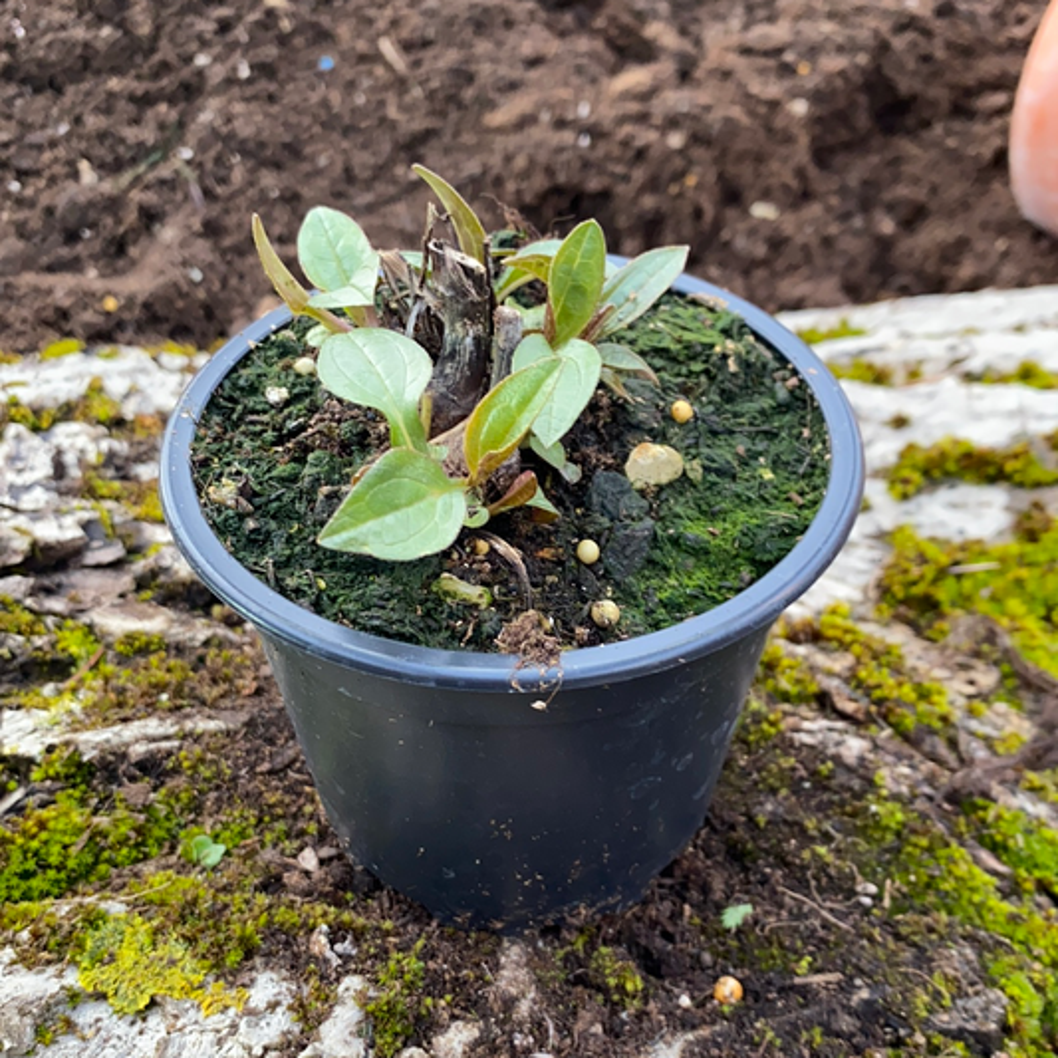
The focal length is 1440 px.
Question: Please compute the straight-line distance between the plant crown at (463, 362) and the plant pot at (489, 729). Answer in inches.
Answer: 2.8 inches

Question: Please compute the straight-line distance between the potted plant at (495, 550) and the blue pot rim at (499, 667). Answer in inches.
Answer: 1.2 inches

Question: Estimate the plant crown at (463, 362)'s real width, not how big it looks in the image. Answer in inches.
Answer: 2.9 inches

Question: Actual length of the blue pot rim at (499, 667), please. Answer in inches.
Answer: 4.8 inches

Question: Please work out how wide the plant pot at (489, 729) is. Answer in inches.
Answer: 5.1 inches

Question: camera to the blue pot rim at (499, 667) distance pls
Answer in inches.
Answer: 9.9 inches

